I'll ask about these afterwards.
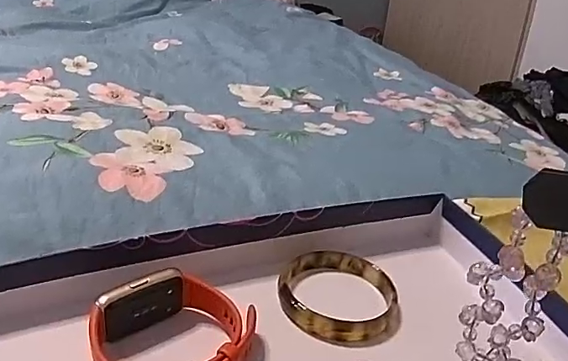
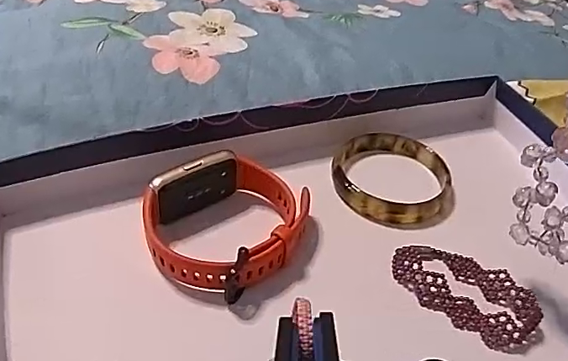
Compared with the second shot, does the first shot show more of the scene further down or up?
Up

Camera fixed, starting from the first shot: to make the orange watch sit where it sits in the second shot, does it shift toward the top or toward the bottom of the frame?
Toward the top

